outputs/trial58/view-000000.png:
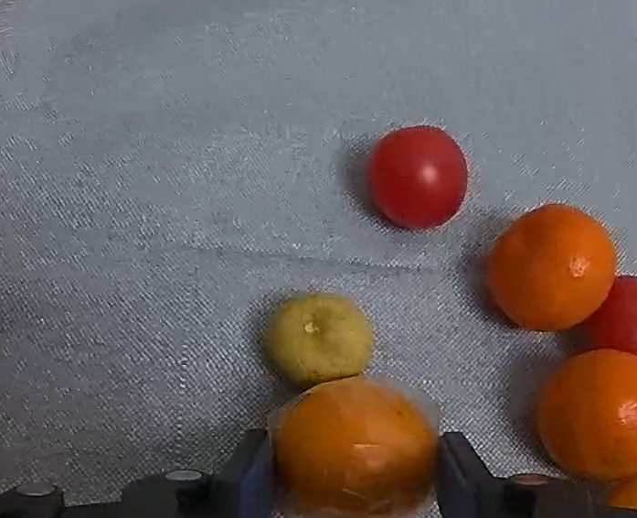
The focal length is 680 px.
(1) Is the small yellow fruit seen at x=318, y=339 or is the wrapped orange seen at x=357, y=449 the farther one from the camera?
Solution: the small yellow fruit
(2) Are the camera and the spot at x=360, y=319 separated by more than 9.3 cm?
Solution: yes
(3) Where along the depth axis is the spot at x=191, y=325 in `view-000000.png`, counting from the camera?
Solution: 19.1 cm
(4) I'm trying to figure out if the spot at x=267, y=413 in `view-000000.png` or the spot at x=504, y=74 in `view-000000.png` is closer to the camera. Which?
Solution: the spot at x=267, y=413 in `view-000000.png`
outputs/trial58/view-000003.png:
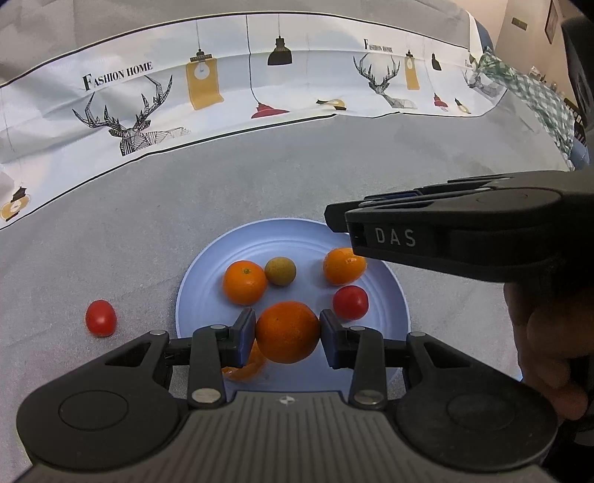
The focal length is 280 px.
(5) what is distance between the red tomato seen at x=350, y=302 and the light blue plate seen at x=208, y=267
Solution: 13.2 cm
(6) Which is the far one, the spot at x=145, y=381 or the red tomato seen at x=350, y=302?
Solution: the red tomato seen at x=350, y=302
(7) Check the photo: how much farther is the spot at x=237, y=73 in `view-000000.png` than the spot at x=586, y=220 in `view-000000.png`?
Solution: 4.2 cm
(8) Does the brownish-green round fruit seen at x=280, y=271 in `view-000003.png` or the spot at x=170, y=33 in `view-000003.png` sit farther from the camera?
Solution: the spot at x=170, y=33 in `view-000003.png`
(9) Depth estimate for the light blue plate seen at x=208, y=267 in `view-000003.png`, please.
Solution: 24.6 cm
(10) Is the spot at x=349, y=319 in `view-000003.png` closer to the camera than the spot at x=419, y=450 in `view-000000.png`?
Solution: no
